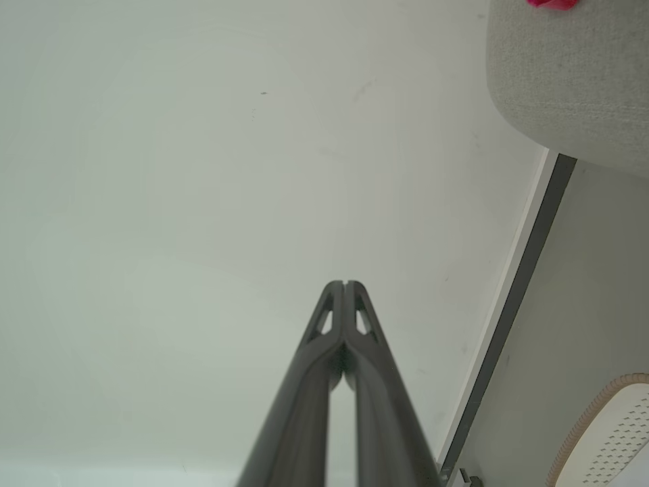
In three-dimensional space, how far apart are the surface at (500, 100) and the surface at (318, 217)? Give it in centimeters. 39.1
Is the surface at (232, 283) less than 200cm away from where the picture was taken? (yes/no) Yes.
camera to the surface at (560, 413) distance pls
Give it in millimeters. 591
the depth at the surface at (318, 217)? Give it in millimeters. 658
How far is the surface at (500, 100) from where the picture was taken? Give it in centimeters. 33.1
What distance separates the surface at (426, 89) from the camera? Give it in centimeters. 57.1
